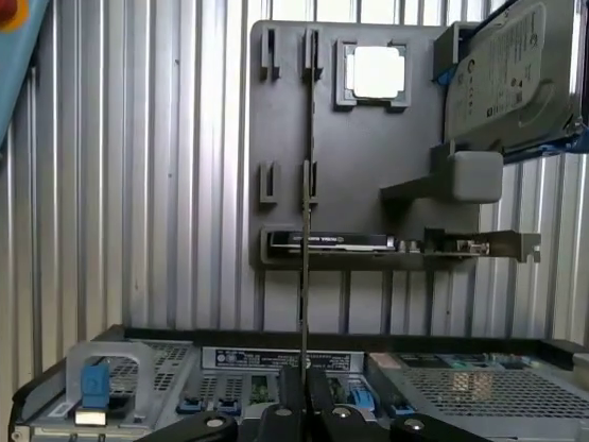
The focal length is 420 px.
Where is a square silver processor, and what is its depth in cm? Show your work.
Position in the image: (376, 68)
Endpoints: (346, 72), (404, 72)
Span in pixels = 404 - 346 = 58 px
Actual span: about 5.0 cm
Depth = focal length * actual span / span in pixels = 420 * 5.0 / 58 = 36.2 cm
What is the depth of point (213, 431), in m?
0.096
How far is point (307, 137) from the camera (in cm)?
36.6
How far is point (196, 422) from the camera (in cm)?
10.0
